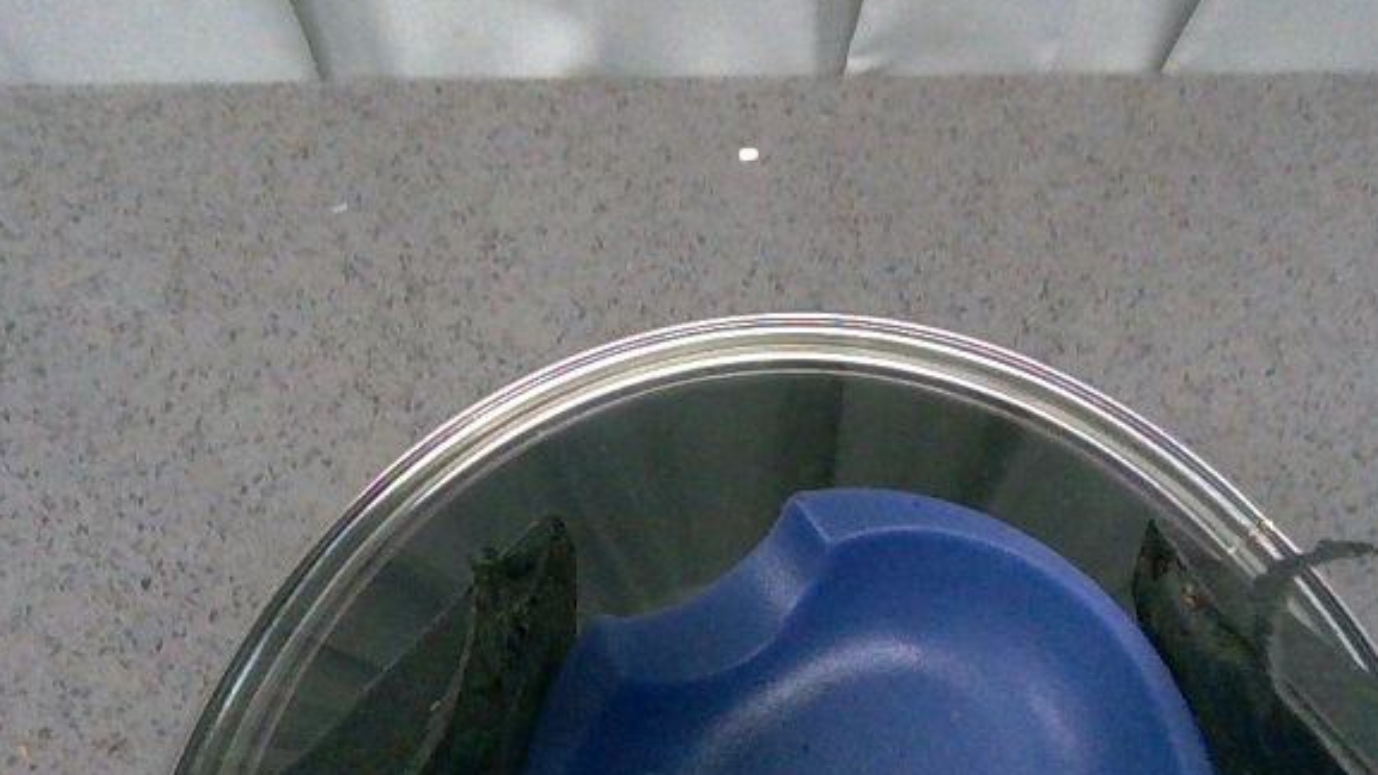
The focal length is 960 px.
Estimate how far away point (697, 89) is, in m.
0.353
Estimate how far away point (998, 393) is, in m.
0.157
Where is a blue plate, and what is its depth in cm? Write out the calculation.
Pixel: (898, 730)
Opposite edges: (541, 715), (1190, 715)
Size in pixels = 1190 - 541 = 649 px
Physical size ~ 5.5 cm
Distance from the camera = focal length * physical size / size in pixels = 960 * 5.5 / 649 = 8.1 cm
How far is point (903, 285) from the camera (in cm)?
30.2
